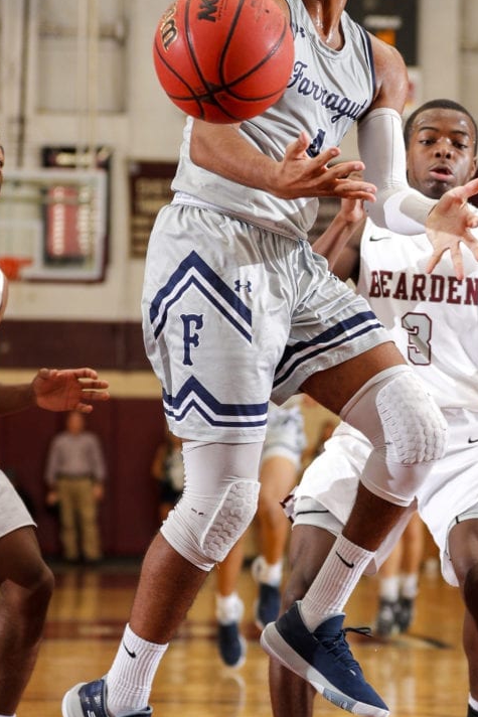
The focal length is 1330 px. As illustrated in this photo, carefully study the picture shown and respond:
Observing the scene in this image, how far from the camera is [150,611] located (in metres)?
3.37

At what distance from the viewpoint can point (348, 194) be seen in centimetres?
301

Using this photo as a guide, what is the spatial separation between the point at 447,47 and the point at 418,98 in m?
0.75

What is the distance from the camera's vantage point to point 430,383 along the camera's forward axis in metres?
4.45

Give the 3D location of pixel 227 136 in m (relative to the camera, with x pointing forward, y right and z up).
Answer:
(3.26, -0.03, 0.54)

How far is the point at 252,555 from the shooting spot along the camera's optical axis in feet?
52.7

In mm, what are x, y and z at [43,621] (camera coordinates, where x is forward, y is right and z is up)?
(4068, -593, -799)

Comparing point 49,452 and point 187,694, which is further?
point 49,452

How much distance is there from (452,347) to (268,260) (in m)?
1.24

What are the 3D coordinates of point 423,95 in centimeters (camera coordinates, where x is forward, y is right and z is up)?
(1527, 212, 303)

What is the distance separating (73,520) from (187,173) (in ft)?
39.9

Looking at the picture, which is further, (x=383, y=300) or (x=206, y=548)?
(x=383, y=300)

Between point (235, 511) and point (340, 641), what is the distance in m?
0.54

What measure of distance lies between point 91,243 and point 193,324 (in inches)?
359

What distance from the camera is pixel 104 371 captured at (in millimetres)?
15501

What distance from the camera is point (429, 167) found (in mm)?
4630

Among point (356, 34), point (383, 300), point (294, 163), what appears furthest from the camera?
point (383, 300)

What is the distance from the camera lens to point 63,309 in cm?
1541

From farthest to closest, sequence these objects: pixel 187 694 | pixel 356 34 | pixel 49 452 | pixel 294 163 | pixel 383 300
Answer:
pixel 49 452
pixel 187 694
pixel 383 300
pixel 356 34
pixel 294 163

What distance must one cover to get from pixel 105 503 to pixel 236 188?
41.1 ft

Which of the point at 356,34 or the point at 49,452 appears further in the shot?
the point at 49,452

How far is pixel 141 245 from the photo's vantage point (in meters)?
15.6

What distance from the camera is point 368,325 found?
3.53 metres
